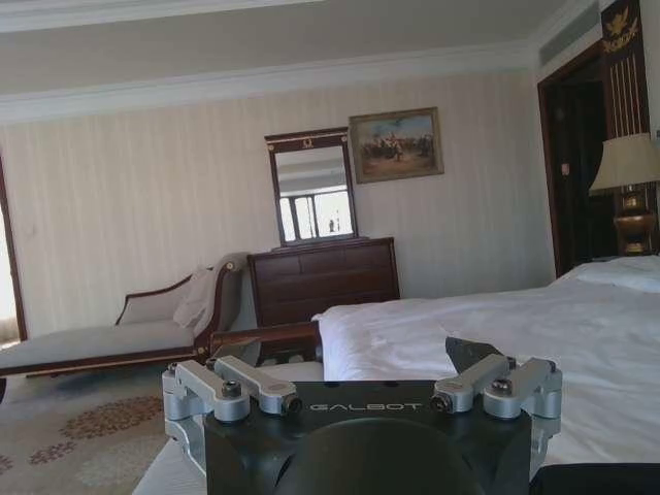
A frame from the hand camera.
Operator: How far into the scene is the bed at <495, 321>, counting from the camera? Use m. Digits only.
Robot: 1.19
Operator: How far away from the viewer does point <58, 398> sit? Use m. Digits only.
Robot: 2.93
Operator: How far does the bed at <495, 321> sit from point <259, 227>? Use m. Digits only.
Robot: 2.74
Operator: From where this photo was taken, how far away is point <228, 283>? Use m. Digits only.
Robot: 3.03
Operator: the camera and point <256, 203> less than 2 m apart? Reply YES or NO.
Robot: NO
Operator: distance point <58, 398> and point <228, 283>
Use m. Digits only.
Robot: 1.48
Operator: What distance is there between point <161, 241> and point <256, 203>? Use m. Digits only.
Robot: 0.91
